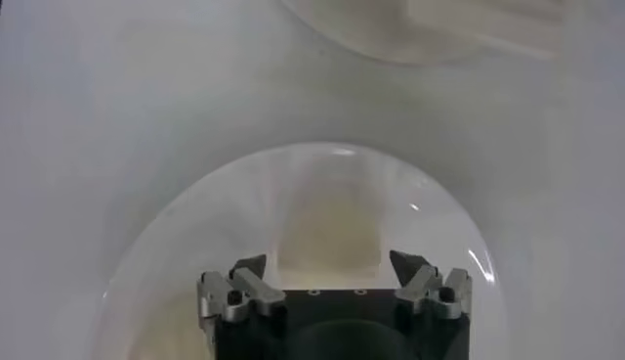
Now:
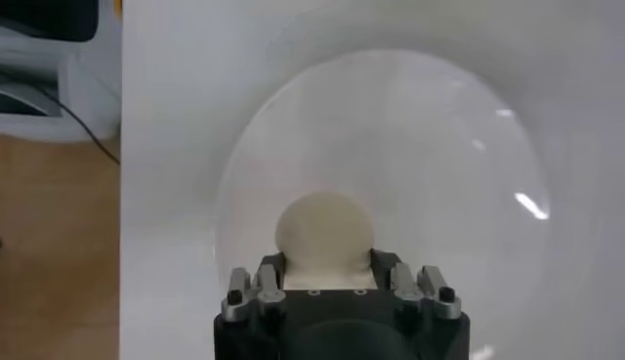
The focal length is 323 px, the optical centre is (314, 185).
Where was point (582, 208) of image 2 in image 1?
[539, 312]
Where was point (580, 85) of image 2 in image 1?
[537, 178]
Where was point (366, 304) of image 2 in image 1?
on the gripper
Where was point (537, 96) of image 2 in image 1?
[492, 189]
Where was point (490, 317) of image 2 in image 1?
out of view
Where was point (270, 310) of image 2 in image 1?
on the gripper
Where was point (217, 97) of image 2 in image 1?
[113, 185]
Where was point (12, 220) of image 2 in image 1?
out of view
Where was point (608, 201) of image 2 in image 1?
[566, 302]
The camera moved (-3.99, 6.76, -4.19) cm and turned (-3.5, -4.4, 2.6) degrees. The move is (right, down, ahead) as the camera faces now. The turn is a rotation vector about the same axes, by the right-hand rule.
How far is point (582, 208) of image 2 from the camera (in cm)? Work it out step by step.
Same point in image 1: (539, 312)
Lens distortion: small
With the camera's turn undone = (539, 312) rotated by (3.5, 4.4, -2.6) degrees = (578, 285)
Shift in y = 285 − 208 = 77 px
Pixels from centre = 285 − 185 = 100 px
Depth = (focal length × move down − pixels from centre × move ahead) ÷ shift = (323 × 6.76 − 100 × (-4.19)) ÷ 77 = (2183.48 − (-419)) ÷ 77 = 2602.48 ÷ 77 = 33.8 cm
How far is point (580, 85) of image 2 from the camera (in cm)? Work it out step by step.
Same point in image 1: (537, 178)
Lens distortion: small
With the camera's turn undone = (537, 178) rotated by (3.5, 4.4, -2.6) degrees = (576, 146)
Shift in y = 146 − 85 = 61 px
Pixels from centre = 146 − 185 = -39 px
Depth = (focal length × move down − pixels from centre × move ahead) ÷ shift = (323 × 6.76 − (-39) × (-4.19)) ÷ 61 = (2183.48 − 163.41) ÷ 61 = 2020.07 ÷ 61 = 33.1 cm
